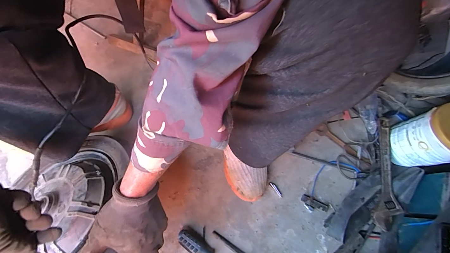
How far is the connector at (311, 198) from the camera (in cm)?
61.2
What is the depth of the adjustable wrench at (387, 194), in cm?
60.5
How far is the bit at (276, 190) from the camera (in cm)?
60.9
